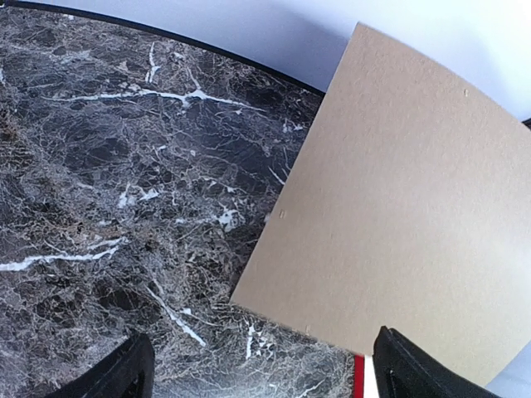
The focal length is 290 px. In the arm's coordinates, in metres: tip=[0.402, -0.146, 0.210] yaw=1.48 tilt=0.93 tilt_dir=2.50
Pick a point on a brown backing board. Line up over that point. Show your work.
Brown backing board: pixel (432, 250)
Going straight down, the gripper lands at: (149, 313)
Gap right in the picture ≈ 0.200 m
Gap up in the picture ≈ 0.047 m
Picture right, in the arm's axes = (cos(yaw), sin(yaw)) = (cos(1.48), sin(1.48)) = (0.091, 0.996)
Picture up, in the arm's axes = (-sin(yaw), cos(yaw)) = (-0.996, 0.091)
Move = gap right * picture right + gap up * picture up = 0.200 * (0.091, 0.996) + 0.047 * (-0.996, 0.091) = (-0.029, 0.203) m
Target = tip + move = (0.402, -0.146) + (-0.029, 0.203) = (0.373, 0.057) m
Distance to move = sqrt((-0.029)^2 + 0.203^2) = 0.205 m
Already lined up (within 0.02 m)? 0.205 >= 0.02, so no
